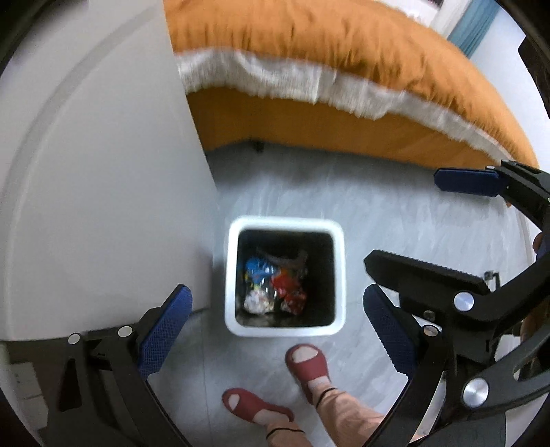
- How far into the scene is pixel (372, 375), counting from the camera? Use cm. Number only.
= 56.4
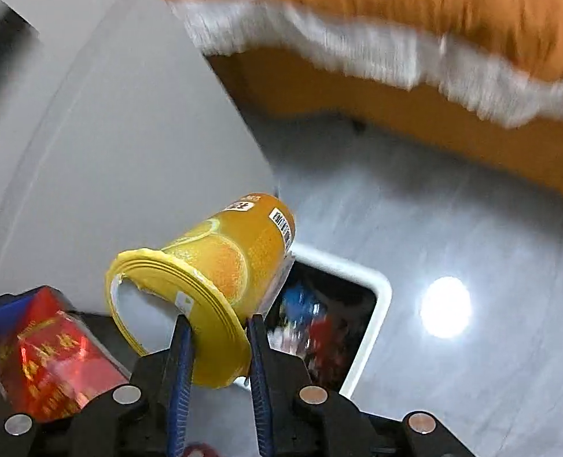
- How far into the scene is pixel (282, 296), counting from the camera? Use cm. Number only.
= 70.4
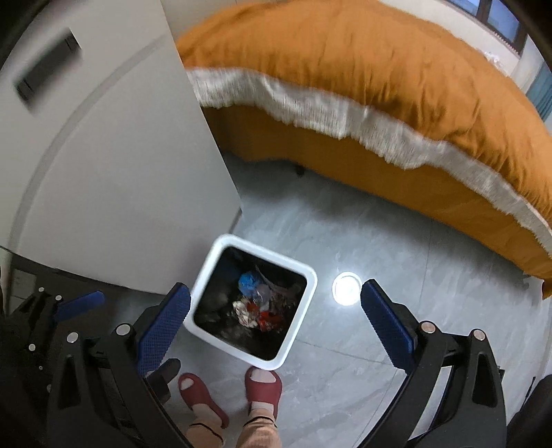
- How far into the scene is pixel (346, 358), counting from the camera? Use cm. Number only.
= 55.1
